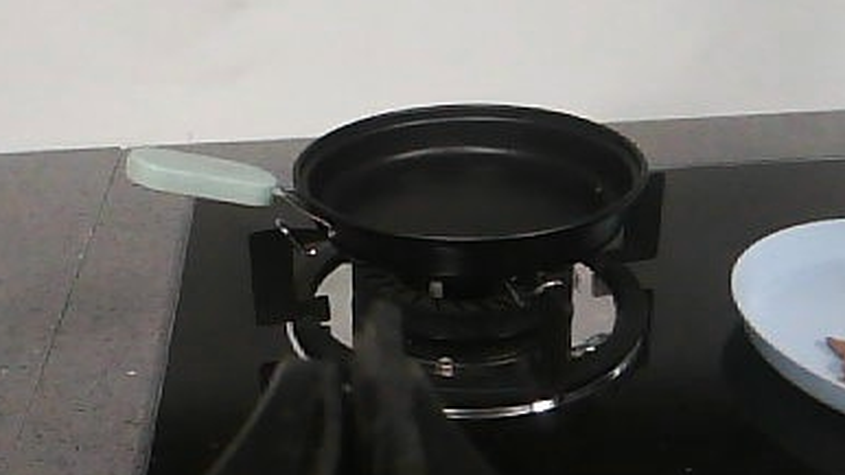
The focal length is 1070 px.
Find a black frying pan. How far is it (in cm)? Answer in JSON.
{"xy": [438, 191], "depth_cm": 54.6}
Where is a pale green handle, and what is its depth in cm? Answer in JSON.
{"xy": [180, 174], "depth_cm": 43.8}
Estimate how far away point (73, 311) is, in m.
0.57
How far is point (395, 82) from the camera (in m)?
0.78
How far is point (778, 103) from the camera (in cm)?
80.5
